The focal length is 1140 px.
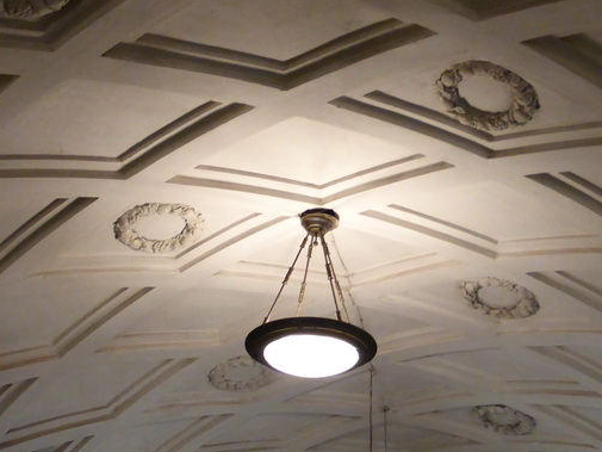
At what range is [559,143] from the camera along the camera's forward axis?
18.8 feet

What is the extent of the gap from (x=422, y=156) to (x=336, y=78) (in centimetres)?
94

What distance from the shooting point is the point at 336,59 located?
17.4 ft

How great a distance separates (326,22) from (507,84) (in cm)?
97

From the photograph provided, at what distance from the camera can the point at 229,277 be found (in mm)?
7448

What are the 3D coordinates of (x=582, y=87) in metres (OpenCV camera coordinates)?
(1.30, -0.64, 5.19)

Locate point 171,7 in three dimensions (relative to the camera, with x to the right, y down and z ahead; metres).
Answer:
(-0.54, -0.92, 4.90)

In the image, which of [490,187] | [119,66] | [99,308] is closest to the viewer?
[119,66]

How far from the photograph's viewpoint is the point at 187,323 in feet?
26.6

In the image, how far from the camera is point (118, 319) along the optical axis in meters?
7.65

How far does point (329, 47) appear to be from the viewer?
5.30 m

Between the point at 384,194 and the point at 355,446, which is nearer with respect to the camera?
the point at 384,194

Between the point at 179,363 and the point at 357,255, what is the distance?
1953 millimetres

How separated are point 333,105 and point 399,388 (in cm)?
431

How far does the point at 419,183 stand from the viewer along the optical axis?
6.28 metres

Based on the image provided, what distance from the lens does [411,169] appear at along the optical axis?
244 inches

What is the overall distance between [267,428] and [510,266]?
12.0ft

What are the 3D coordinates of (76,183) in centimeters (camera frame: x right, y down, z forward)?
(-117, -22, 611)

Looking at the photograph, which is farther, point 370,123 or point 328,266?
point 328,266

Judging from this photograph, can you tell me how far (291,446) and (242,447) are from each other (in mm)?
488

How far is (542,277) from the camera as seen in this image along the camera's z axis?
724cm

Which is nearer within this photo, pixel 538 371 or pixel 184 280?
pixel 184 280

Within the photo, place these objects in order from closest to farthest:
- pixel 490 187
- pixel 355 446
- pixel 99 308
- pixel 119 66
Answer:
pixel 119 66 < pixel 490 187 < pixel 99 308 < pixel 355 446
